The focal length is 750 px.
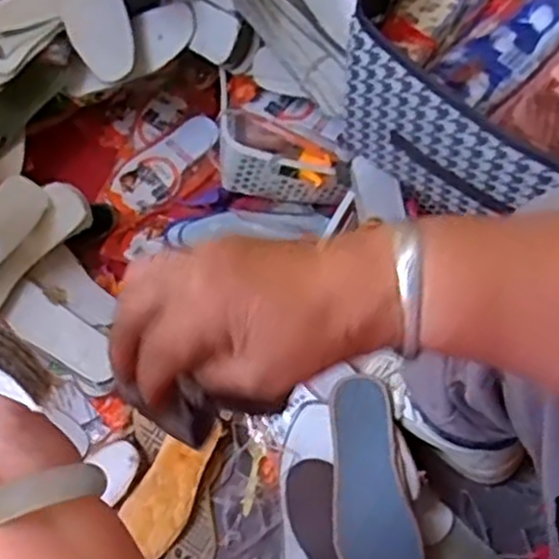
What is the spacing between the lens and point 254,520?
0.791 meters

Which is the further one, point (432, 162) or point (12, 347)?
point (432, 162)

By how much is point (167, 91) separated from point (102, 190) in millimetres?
173

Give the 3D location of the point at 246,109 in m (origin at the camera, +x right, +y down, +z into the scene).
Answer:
(-0.043, -0.194, 0.921)

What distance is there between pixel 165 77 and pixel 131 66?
0.148 m

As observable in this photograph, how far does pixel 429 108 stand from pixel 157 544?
502 mm

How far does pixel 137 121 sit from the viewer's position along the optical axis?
102.5 cm

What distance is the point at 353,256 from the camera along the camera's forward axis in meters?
0.313

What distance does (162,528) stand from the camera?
2.515 ft

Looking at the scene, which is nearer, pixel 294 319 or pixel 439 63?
pixel 294 319

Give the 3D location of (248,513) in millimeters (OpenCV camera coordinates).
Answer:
(-35, 258, 793)

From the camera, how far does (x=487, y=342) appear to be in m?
0.320

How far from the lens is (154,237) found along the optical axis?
92.4 cm

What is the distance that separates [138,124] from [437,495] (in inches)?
23.92

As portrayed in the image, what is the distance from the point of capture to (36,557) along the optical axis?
256 mm

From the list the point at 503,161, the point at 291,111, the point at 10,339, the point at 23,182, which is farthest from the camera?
the point at 291,111

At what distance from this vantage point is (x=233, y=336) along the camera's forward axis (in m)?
0.303

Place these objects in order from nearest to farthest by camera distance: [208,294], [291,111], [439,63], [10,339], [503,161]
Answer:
[10,339]
[208,294]
[503,161]
[439,63]
[291,111]

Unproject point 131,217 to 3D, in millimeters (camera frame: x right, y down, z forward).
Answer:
(-190, -75, 953)

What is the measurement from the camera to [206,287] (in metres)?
0.302

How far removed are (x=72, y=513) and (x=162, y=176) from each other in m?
0.743

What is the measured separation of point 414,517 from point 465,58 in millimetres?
445

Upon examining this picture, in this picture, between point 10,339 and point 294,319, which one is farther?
point 294,319
